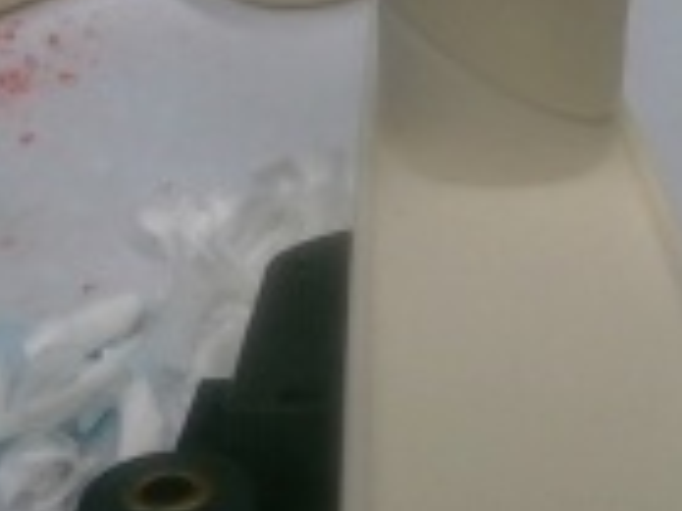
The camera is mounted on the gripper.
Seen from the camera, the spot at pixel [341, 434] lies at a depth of 8 cm.
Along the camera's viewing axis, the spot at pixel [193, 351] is 24 cm out.
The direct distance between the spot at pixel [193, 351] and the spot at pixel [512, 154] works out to 14 cm.
